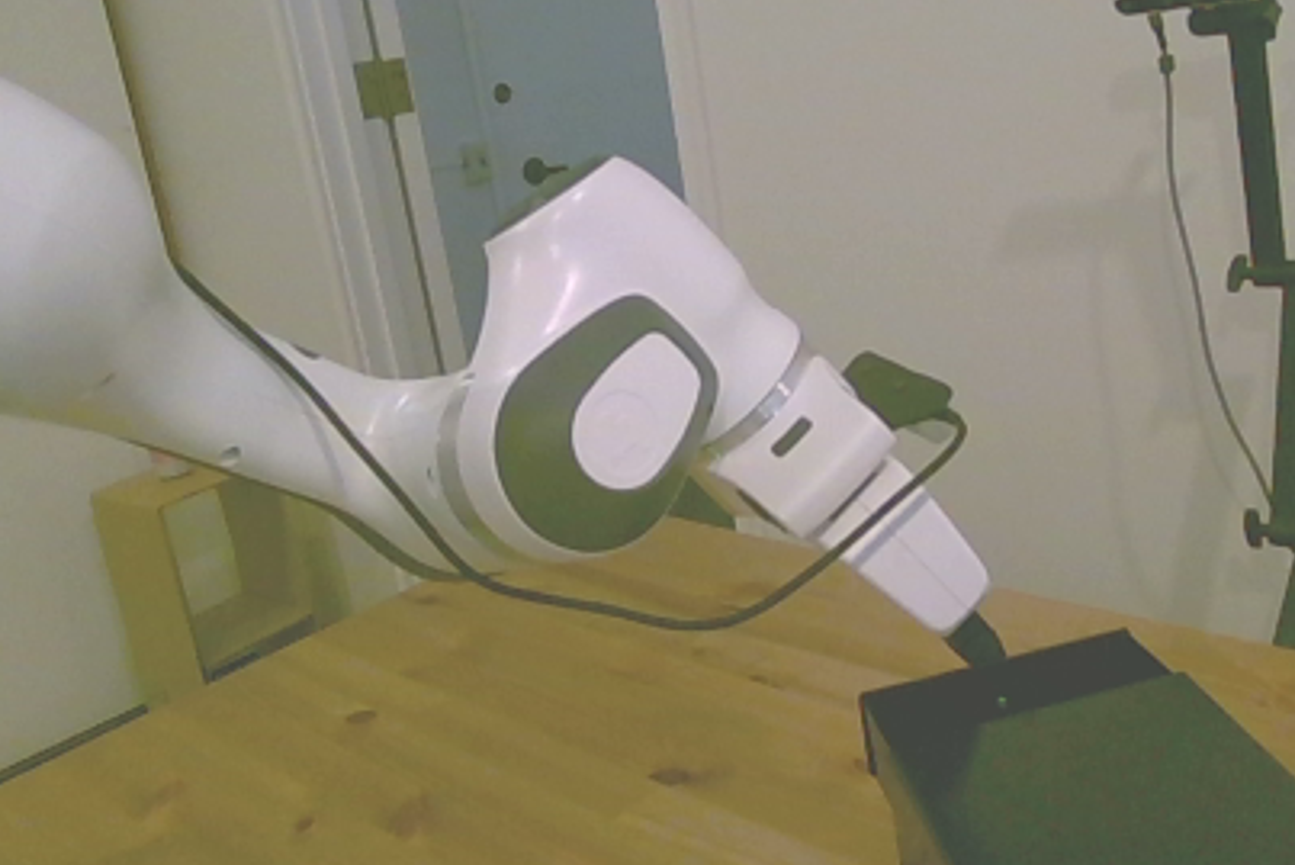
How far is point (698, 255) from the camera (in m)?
0.557
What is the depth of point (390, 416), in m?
0.574
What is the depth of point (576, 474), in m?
0.488
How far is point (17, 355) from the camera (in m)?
0.392
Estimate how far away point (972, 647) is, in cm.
66.7
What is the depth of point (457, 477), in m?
0.510
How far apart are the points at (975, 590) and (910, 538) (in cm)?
4.0
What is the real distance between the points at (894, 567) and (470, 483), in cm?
18.2
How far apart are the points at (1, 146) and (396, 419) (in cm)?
22.0
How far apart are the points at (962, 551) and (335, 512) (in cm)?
28.3
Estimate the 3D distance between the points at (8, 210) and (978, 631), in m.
0.480
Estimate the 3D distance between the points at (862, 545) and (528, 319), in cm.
17.1
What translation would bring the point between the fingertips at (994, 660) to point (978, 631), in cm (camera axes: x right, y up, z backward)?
-1.2, 2.0, 2.1
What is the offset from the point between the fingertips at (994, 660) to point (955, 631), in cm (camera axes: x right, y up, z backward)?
-2.5, 2.2, 2.8
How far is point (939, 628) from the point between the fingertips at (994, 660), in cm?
14.6
